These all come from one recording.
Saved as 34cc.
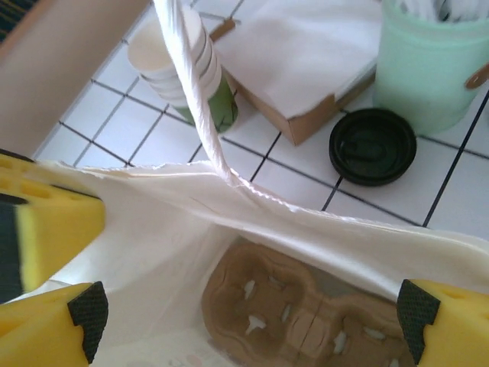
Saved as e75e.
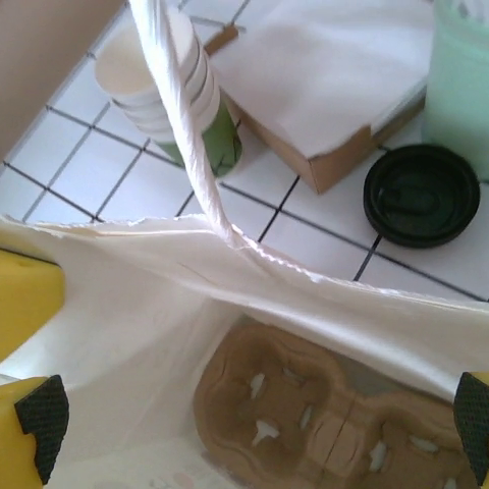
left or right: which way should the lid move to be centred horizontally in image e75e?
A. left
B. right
A.
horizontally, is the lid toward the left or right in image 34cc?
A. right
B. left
A.
